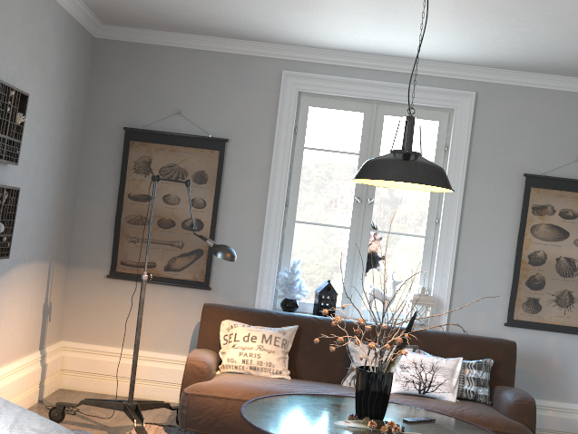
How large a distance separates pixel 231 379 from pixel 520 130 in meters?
2.87

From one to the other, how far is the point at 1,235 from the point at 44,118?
102 cm

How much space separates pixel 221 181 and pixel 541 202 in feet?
7.76

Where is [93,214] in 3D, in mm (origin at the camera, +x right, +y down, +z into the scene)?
(-1472, -16, 6058)

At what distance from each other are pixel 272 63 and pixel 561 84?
6.99 ft

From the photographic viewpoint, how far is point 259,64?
6.06 m

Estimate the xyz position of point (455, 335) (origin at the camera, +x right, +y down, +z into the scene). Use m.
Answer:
(1.13, 0.80, 5.43)

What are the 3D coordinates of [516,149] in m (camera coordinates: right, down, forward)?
(1.69, -0.50, 6.02)

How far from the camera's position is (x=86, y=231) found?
238 inches

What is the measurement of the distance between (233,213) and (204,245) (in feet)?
1.06

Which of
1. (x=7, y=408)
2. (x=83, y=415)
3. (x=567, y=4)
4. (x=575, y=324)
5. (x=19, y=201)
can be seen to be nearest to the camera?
(x=7, y=408)

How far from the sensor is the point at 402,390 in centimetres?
506

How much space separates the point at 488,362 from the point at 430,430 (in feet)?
4.81

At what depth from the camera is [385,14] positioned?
489 centimetres

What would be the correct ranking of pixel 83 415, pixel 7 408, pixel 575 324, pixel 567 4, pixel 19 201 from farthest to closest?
pixel 575 324 > pixel 83 415 > pixel 19 201 > pixel 567 4 > pixel 7 408

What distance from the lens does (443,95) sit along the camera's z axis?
19.7 ft

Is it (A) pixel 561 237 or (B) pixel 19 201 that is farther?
(A) pixel 561 237

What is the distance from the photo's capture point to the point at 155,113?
607 cm

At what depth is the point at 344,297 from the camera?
6057mm

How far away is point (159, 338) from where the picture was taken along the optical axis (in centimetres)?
603

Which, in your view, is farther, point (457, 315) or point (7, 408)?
point (457, 315)

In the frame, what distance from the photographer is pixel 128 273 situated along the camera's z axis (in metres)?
6.01
